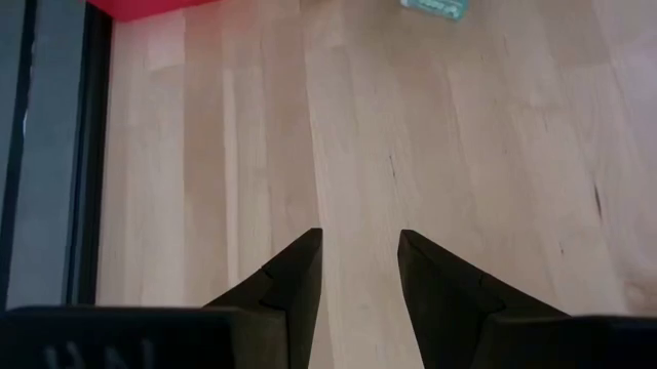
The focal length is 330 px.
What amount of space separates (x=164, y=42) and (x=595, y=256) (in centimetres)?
49.8

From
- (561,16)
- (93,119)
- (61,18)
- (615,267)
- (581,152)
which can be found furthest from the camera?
(61,18)

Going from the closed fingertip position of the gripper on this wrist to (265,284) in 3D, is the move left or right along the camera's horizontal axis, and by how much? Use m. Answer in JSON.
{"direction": "left", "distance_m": 0.024}

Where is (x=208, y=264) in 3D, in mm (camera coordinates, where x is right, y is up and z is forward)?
(-121, -76, 326)

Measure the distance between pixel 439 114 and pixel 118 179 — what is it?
1.160ft

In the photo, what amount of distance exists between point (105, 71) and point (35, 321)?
0.476 m

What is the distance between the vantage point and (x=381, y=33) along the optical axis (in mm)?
354

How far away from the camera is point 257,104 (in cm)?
35.9

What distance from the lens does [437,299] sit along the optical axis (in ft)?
0.239

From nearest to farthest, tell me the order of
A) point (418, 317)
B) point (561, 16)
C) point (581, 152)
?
point (418, 317), point (581, 152), point (561, 16)

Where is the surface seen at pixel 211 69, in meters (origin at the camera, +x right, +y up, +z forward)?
(-0.137, 0.136, 0.379)

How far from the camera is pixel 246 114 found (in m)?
0.358

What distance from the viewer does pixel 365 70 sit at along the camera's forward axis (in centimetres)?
34.7

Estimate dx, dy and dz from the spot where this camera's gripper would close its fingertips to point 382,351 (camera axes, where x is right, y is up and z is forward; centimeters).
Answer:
(3.3, -11.9, 17.0)

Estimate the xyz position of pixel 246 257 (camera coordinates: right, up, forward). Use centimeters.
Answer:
(-8.2, -6.8, 32.1)

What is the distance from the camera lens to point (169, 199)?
1.155 ft

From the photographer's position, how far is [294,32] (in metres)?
0.373

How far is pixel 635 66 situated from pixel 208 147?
0.421 m

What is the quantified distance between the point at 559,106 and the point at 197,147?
1.190 feet

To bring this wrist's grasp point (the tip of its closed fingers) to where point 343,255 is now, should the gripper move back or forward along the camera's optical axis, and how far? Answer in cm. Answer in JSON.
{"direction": "forward", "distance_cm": 19.6}

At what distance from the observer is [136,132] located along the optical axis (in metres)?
0.380

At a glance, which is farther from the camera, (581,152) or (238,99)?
(238,99)

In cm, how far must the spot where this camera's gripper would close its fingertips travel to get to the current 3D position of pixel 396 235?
20.0

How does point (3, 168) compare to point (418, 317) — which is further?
point (3, 168)

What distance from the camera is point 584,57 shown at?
0.312 m

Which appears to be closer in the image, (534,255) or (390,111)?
(534,255)

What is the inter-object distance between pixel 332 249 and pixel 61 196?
31.5 cm
